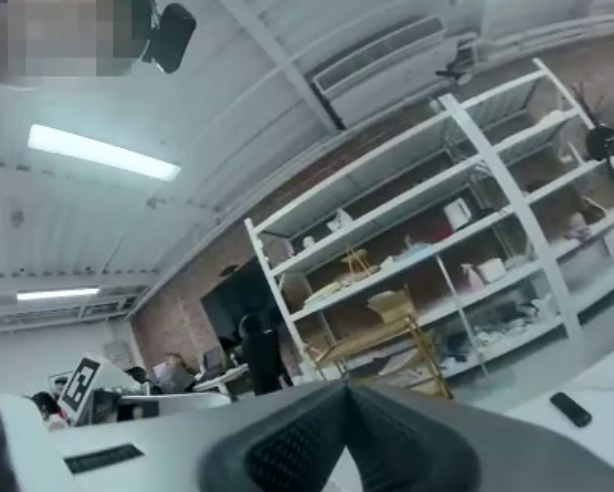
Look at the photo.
estimated depth of the spot at (477, 203):
1.74 m
measured depth of the spot at (295, 370):
2.52 m
depth reading for the spot at (303, 362):
2.48 m
depth to the spot at (275, 229):
2.23 m
the spot at (191, 332) z distance from camera:
3.49 m
d(the spot at (275, 229), the spot at (266, 294)):
0.64 m
